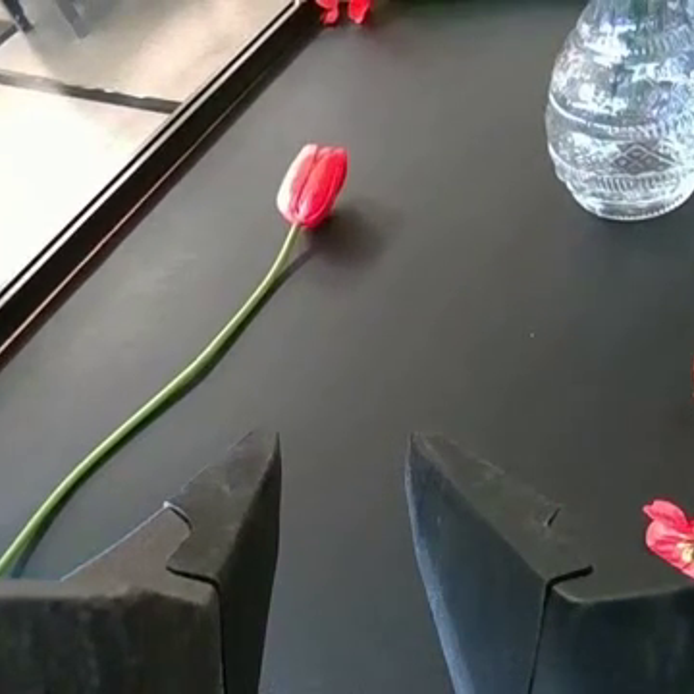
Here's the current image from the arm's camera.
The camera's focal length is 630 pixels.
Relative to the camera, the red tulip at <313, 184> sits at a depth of 34.0 centimeters.
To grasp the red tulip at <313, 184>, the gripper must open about 3.0 centimeters.
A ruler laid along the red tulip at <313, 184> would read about 4.5 centimeters.
